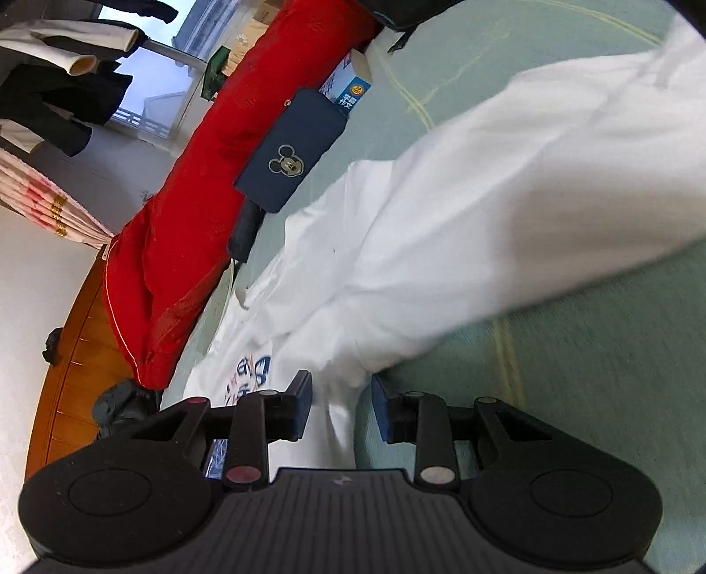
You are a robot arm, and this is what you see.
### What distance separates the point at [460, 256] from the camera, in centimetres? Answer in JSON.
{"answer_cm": 11.5}

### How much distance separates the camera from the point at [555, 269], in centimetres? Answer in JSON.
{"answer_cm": 9.4}

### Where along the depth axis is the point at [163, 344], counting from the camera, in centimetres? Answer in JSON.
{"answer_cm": 80.9}

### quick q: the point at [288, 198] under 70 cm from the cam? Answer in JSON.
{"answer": true}

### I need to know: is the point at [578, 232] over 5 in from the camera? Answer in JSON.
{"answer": false}

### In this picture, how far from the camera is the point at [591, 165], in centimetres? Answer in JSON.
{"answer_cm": 7.8}

